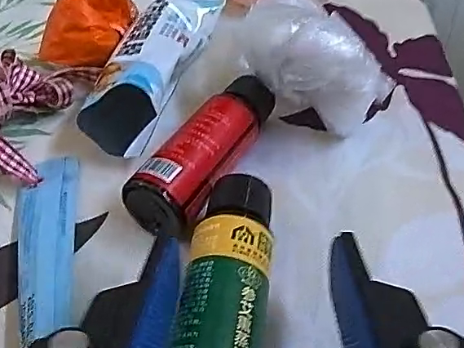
<question>After a quarter turn to the right, which edge would the white tube at 145,62 be closer to, the bottom or top?</question>
<answer>top</answer>
<question>If someone viewed this photo upside down, would the green-labelled bottle at 220,309 look lower than the red bottle at 202,144 to them?</question>
<answer>no</answer>
<question>To move the green-labelled bottle at 220,309 onto the spot of the white tube at 145,62 by the shortest path, which way does it go in the image, right or left?</question>
<answer>left</answer>
